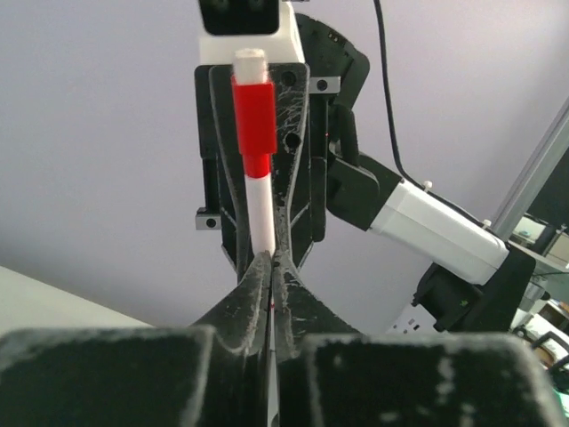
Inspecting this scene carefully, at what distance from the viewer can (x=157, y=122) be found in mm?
680

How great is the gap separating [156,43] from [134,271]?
1.419 feet

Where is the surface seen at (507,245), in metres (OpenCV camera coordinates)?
(0.238, 0.035, 0.411)

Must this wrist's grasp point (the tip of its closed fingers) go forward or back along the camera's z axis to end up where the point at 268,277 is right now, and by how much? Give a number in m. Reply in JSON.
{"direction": "back", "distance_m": 0.033}

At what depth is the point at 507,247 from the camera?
41.0 centimetres

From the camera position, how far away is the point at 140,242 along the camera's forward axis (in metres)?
0.745

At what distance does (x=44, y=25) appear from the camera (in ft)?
2.073

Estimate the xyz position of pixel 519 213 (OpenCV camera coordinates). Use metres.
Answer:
(0.430, 0.001, 0.703)

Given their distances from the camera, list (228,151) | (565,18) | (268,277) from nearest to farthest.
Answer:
1. (268,277)
2. (228,151)
3. (565,18)

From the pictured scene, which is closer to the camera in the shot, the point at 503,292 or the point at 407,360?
the point at 407,360

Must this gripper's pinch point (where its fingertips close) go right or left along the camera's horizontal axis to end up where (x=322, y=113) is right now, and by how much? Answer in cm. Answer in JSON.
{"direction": "right", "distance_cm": 2.5}

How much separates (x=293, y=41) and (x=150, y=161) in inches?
22.39

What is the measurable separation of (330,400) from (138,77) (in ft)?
2.371

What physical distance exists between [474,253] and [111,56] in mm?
635

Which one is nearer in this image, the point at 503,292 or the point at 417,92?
the point at 503,292

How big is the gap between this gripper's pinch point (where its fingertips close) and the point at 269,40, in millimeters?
110

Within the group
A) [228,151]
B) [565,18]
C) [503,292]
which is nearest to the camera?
[228,151]

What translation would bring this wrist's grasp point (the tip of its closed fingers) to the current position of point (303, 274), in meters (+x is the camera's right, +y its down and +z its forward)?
(0.042, 0.103, 0.613)

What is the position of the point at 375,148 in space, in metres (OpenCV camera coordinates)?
(0.162, -0.116, 0.686)

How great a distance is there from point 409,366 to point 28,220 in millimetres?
865

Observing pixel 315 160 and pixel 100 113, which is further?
pixel 100 113

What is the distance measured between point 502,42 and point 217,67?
63.2 cm

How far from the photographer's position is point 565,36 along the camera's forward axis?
0.635m

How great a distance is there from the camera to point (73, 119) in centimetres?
67.7

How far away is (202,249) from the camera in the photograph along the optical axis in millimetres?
750

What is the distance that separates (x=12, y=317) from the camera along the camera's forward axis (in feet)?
1.895

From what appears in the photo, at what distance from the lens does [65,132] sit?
684 millimetres
